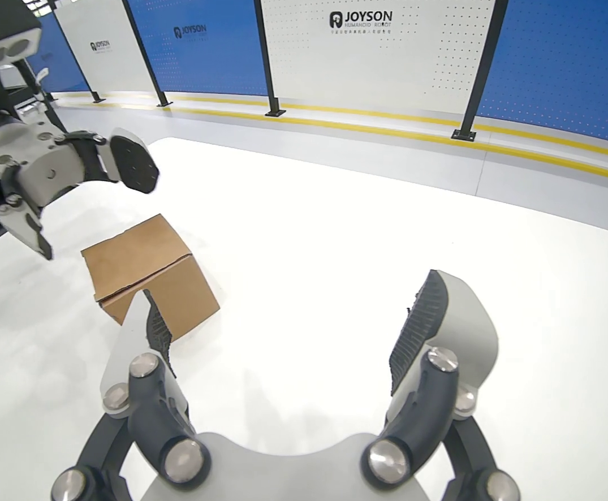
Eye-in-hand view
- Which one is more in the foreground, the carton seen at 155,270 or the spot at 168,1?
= carton seen at 155,270
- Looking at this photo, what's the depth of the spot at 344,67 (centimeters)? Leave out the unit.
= 191.3
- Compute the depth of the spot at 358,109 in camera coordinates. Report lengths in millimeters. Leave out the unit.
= 2183
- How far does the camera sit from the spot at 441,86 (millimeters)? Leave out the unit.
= 1729
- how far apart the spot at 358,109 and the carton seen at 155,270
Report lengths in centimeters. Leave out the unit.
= 230.7
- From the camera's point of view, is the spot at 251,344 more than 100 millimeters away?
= yes
